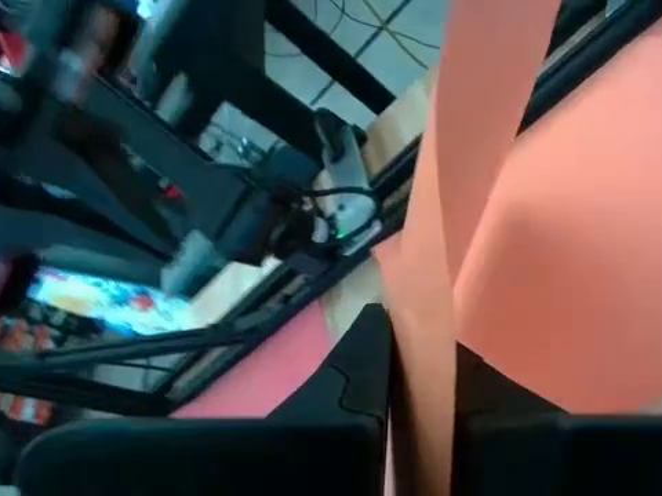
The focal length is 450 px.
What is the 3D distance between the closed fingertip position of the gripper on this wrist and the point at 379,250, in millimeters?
345

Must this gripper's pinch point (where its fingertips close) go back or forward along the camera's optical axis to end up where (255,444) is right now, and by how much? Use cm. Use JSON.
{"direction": "back", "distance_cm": 7.4}

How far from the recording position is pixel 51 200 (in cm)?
22.1

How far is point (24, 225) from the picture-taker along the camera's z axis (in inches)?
8.56

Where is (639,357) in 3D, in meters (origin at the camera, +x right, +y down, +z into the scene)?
(0.175, 0.062, 0.245)

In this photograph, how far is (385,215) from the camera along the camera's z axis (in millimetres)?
451

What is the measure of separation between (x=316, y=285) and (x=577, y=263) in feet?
0.891

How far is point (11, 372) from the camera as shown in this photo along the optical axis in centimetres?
52.7

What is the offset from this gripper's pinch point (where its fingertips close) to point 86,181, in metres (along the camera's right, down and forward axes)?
(-0.130, -0.050, 0.107)

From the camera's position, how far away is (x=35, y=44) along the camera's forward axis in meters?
0.214

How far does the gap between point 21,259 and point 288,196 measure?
234 mm

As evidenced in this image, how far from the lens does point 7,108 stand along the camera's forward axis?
0.208 m

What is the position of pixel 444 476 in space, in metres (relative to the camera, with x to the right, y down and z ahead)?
(0.017, 0.033, 0.065)

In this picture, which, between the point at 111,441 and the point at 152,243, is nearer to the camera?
the point at 111,441

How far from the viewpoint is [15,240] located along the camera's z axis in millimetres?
221

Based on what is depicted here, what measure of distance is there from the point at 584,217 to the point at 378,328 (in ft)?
0.898

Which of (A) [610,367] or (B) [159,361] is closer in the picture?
(A) [610,367]

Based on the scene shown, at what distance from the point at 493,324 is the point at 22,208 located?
29.4 centimetres

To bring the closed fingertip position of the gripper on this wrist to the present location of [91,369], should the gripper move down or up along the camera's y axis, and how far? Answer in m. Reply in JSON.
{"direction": "down", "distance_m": 0.143}

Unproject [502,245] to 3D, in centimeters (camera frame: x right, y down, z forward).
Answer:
(13.4, -0.2, 34.5)

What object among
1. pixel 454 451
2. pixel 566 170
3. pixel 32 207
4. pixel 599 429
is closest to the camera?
pixel 599 429

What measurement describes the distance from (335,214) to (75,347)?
0.343 metres

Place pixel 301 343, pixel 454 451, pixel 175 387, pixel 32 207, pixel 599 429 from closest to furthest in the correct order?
1. pixel 599 429
2. pixel 454 451
3. pixel 32 207
4. pixel 301 343
5. pixel 175 387

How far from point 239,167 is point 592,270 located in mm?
303

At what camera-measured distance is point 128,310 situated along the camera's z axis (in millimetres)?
2527

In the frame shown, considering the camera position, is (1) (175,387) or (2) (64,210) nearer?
(2) (64,210)

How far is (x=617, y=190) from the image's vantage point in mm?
292
